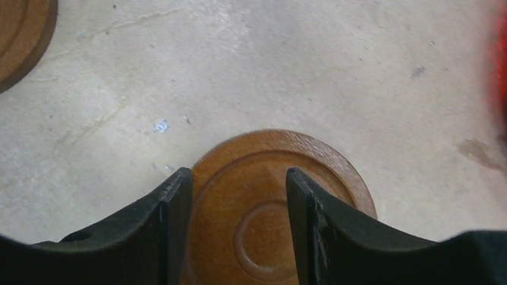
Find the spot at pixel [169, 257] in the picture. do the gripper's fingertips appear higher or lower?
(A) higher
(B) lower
(A) higher
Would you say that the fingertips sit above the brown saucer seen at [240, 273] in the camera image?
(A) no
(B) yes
(B) yes
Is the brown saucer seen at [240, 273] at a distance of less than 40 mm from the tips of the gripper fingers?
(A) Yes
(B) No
(B) No
